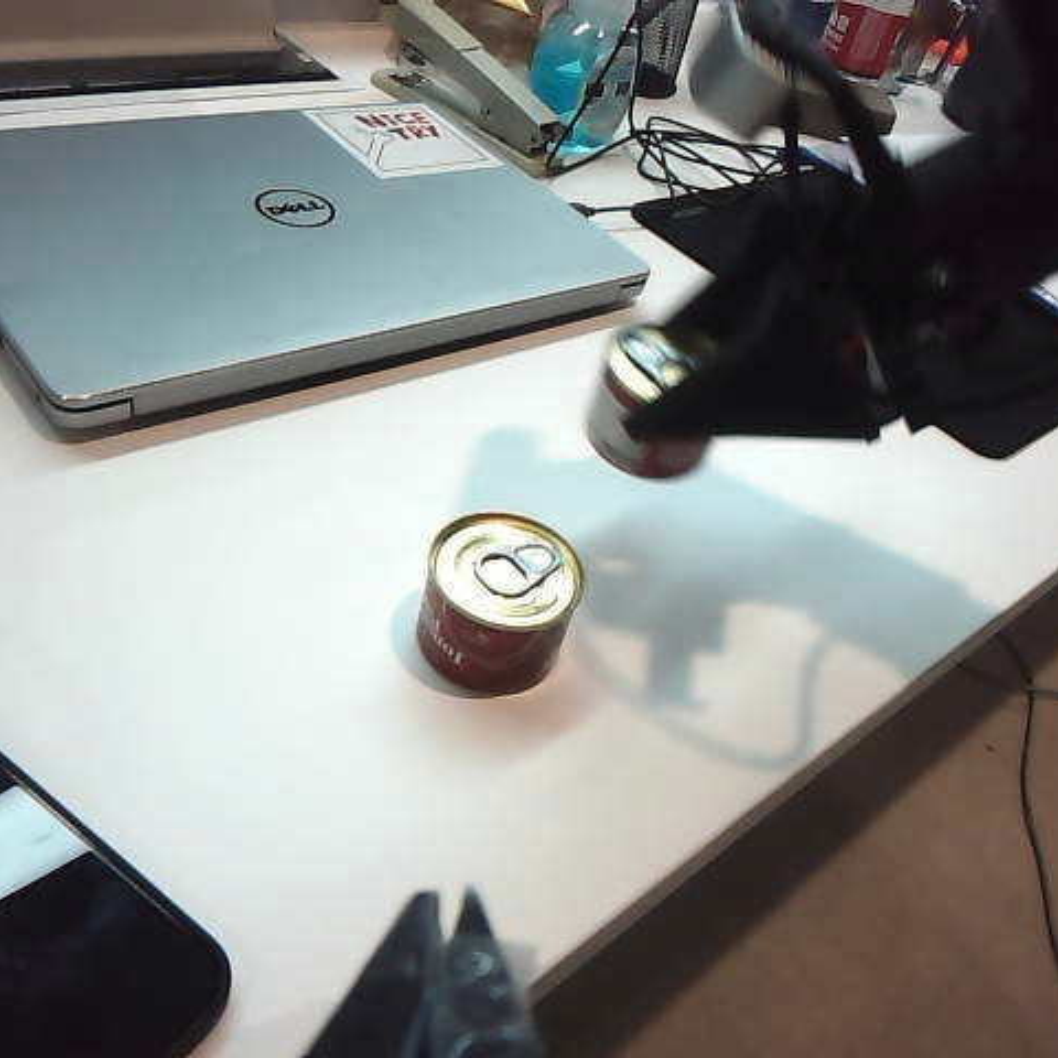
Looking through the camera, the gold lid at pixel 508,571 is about 340 millimeters away.
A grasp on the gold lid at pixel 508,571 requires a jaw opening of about 53 millimeters.
